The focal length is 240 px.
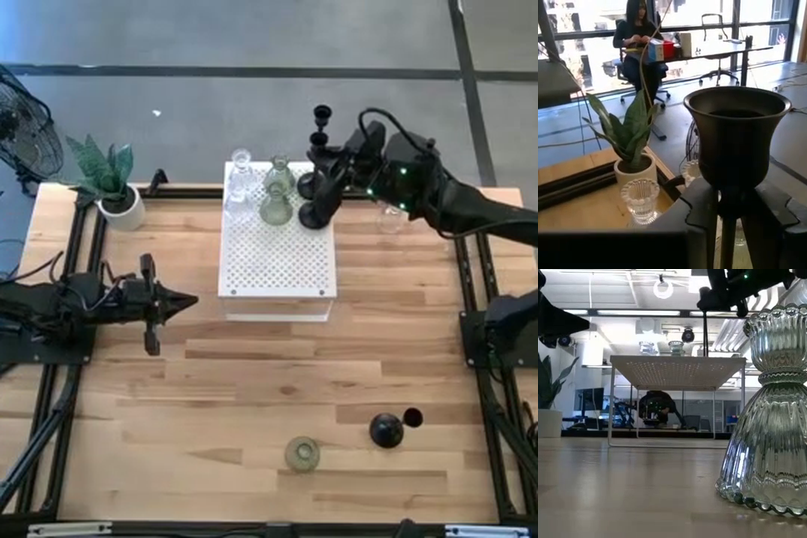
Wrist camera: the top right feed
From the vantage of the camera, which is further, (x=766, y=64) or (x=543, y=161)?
(x=766, y=64)

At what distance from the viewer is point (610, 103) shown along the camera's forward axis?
3.314 meters

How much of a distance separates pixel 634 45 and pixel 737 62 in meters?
2.322

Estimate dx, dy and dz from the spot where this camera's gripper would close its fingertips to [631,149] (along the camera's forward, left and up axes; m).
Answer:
(0.438, 0.114, -0.015)

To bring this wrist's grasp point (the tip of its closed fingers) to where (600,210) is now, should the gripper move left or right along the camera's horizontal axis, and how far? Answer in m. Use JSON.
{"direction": "left", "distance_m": 0.186}

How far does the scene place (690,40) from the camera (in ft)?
7.343

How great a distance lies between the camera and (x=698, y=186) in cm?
8.2

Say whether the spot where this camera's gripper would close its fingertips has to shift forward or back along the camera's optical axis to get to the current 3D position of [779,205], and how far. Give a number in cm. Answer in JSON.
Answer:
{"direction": "back", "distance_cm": 4.1}

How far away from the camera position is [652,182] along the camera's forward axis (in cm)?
26.6

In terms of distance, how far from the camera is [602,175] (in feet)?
2.192

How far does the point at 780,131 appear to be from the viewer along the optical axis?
2540mm

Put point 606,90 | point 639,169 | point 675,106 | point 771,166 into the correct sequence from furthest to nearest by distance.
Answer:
point 606,90 → point 675,106 → point 771,166 → point 639,169

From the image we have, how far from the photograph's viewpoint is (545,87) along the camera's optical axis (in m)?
0.938

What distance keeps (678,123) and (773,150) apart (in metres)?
1.111

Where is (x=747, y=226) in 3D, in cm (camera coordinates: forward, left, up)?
(8.5, -2.7, -3.4)

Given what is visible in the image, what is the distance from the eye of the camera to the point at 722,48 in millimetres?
2666

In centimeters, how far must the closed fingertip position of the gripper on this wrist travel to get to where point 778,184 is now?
189.9

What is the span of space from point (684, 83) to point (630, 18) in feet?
5.141

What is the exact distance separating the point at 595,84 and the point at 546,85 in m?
2.774

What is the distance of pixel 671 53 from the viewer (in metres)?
2.187

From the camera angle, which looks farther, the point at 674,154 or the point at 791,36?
the point at 791,36

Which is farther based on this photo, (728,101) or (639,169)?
(639,169)

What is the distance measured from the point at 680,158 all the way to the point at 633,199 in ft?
6.371

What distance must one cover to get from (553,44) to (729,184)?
1.430 meters

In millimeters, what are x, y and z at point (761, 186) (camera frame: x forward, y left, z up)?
(80, -31, -18)

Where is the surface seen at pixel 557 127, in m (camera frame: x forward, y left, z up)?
(2.867, 1.253, 0.078)

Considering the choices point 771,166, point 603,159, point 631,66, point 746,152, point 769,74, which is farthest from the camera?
point 769,74
